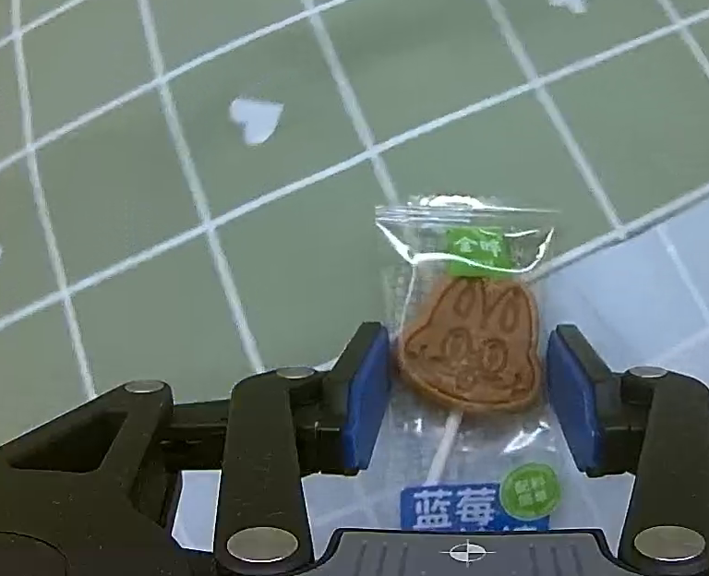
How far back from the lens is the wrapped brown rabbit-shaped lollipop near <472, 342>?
Somewhere near 14.9 cm.

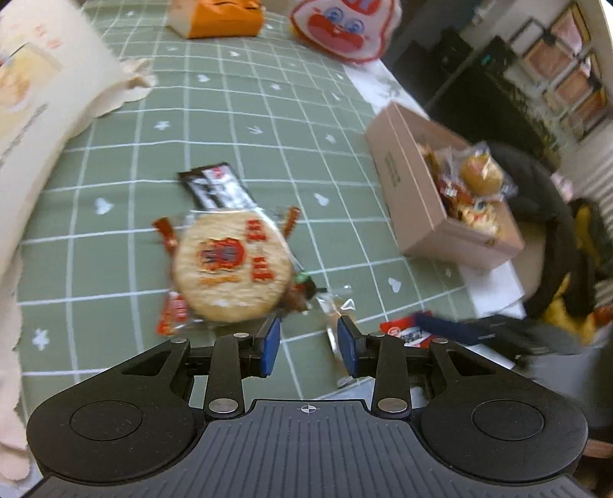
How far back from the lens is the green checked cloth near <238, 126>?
Somewhere near 27.7 cm.

